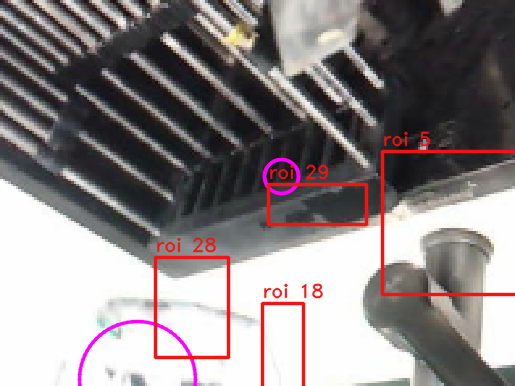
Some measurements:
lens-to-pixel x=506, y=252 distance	43.9cm
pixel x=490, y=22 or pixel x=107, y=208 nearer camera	Pixel x=490, y=22
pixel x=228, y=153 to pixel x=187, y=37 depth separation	6.8cm
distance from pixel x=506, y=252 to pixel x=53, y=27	32.5cm
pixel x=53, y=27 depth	46.6cm
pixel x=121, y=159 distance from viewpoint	51.9cm
